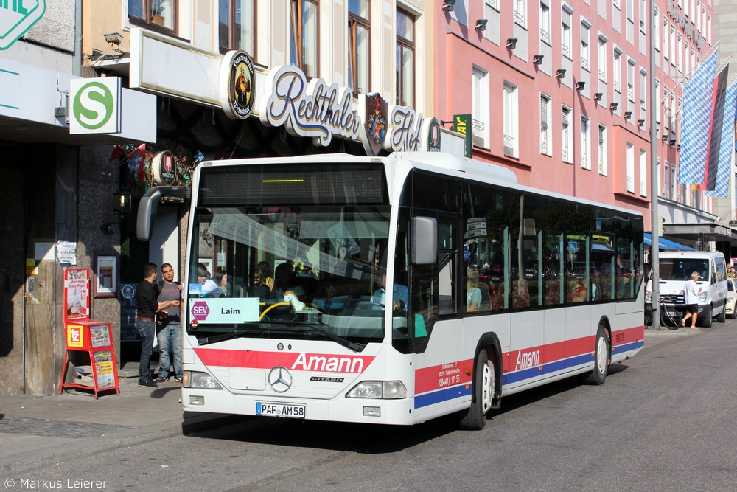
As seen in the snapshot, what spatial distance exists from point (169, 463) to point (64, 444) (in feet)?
3.75

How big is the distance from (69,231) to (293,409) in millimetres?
5281

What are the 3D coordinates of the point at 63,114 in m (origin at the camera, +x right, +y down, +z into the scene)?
(-3.59, -1.54, 10.97)

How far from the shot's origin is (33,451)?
837cm

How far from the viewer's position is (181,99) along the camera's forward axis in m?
13.9

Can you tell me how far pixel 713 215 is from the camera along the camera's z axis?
206 feet

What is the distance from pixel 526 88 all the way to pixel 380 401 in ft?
73.2

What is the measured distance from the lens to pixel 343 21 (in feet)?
62.8

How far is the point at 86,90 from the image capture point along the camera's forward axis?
1115 centimetres

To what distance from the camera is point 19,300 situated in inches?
489

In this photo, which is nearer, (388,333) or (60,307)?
(388,333)

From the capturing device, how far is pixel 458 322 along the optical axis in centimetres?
960

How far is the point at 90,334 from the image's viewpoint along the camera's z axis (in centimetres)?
1206

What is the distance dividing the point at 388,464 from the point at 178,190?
3.43 metres

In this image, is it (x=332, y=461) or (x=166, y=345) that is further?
(x=166, y=345)

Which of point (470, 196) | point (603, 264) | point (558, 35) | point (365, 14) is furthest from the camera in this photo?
point (558, 35)

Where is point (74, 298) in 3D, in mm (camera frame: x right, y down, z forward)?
(-3890, 693, 12336)

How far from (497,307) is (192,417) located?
3688 mm

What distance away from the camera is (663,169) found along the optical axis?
4934 cm

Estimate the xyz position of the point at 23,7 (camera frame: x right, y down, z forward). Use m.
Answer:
(-3.94, -2.72, 10.65)

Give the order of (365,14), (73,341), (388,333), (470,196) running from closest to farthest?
1. (388,333)
2. (470,196)
3. (73,341)
4. (365,14)

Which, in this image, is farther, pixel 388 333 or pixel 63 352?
pixel 63 352

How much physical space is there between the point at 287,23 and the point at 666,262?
18.5m
